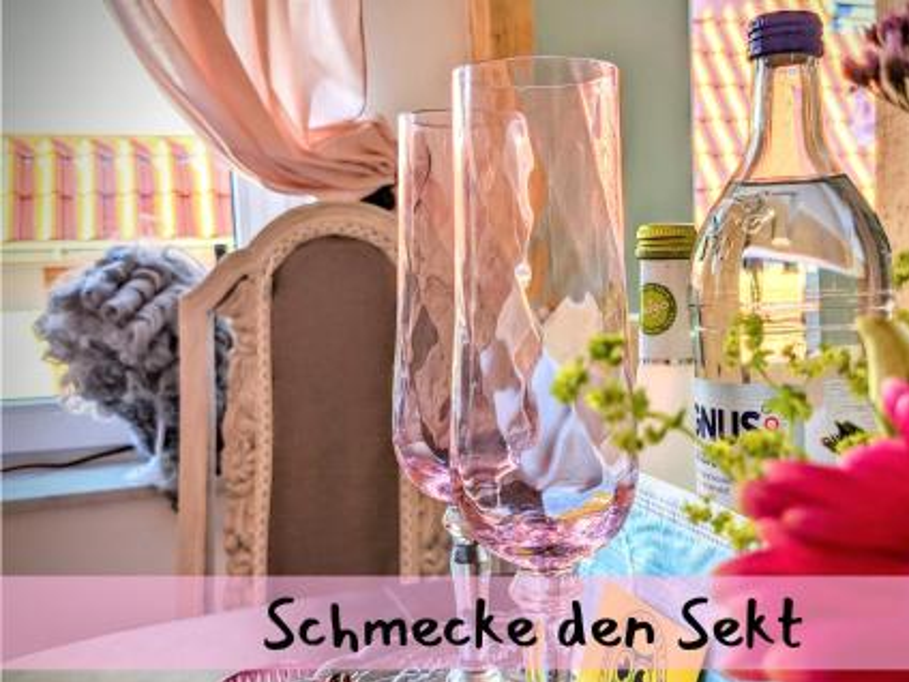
How big is the depth gap between the spot at (204, 48) and the blue bottle cap at (785, 33)? Measure in cm.

roughly 90.6cm

Report the point-to-point distance between the clear glass bottle at (781, 251) and the blue bottle cap at (785, 33). Measure in cm.

roughly 11.1cm

how far is the wooden chair at (299, 406) from the spot at (316, 537) in real life
Measure in cm.

roughly 12.8cm

For this image, is the camera closer to the clear glass bottle at (781, 251) or not, when compared with the spot at (316, 537)?

yes

Need depth of the wooden chair from the camera. Measure in cm.

roughly 143.5cm

What is the Euclidean distance between the spot at (691, 241) and the spot at (601, 468)? Measure in cm.

roughly 17.6cm

What's the camera's distance to the spot at (691, 241)? Measure in cm.

roughly 76.7cm

At what distance from the camera does the spot at (601, 468) appear? Measure in cm.

roughly 63.6cm

